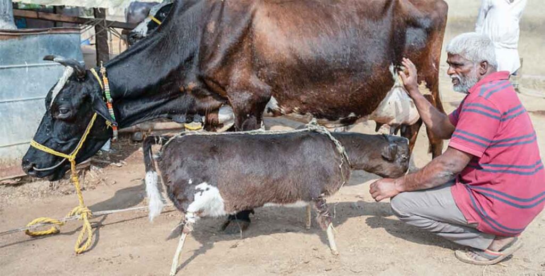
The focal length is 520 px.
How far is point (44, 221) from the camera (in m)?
4.711
